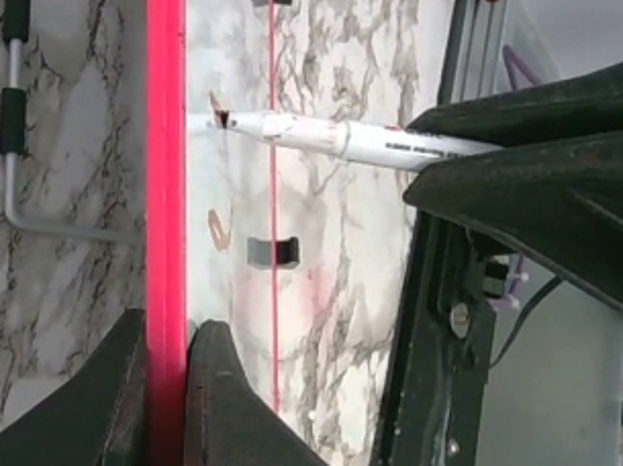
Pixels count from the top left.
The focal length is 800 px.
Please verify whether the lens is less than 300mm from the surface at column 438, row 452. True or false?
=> False
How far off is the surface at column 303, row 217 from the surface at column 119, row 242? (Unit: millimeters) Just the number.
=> 153
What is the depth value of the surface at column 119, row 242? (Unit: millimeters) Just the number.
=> 358
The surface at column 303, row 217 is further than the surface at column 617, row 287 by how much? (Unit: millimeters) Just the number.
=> 261
